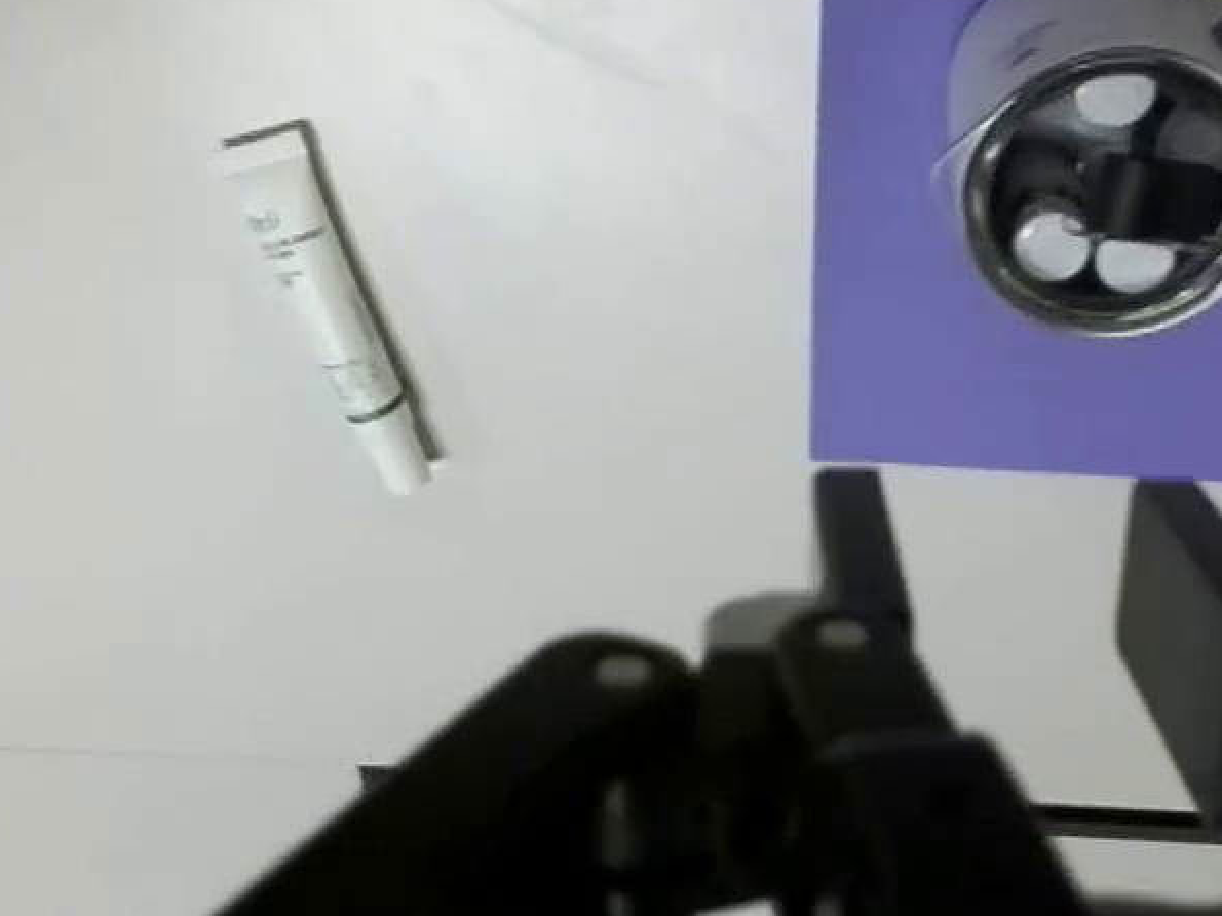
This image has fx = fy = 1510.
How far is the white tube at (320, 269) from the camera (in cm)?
55.8
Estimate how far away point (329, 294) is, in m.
0.540
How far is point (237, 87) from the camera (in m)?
0.518
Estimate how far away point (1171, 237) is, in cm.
41.5
